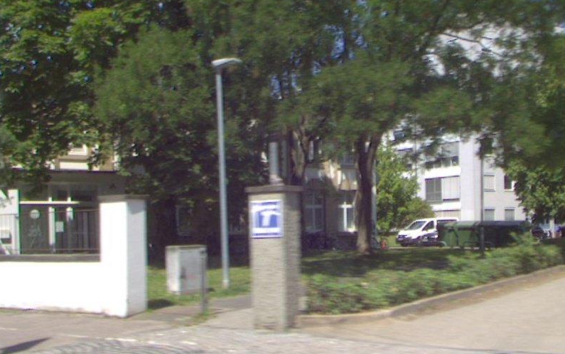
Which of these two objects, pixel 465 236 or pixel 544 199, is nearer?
pixel 465 236

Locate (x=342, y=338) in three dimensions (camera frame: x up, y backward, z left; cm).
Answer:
(-206, -912, -80)

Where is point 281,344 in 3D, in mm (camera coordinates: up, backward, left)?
(-2037, -8708, 4)

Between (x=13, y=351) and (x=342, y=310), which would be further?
(x=342, y=310)

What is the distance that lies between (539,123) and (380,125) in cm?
651

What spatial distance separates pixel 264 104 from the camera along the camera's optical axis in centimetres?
1609

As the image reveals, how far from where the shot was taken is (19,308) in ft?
42.0

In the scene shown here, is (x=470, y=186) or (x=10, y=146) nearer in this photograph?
(x=10, y=146)

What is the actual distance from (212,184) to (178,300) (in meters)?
7.52

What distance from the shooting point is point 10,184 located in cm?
2363

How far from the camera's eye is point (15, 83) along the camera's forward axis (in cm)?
2329

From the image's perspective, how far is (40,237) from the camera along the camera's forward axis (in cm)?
3092

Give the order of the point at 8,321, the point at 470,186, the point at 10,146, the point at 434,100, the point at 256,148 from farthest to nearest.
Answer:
the point at 470,186 > the point at 10,146 > the point at 256,148 > the point at 434,100 > the point at 8,321

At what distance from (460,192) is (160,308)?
184 ft

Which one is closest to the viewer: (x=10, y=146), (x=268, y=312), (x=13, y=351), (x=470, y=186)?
(x=13, y=351)

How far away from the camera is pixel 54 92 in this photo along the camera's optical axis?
2773 centimetres

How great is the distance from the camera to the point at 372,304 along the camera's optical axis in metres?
10.2

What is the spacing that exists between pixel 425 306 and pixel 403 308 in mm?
740

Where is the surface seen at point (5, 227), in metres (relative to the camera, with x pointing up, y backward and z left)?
(-1.98, -28.36, 11.22)

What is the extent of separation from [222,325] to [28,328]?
2951mm

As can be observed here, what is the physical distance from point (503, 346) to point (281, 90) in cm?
898

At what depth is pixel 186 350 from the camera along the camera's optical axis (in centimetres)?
850

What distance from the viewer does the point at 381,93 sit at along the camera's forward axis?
1533 cm
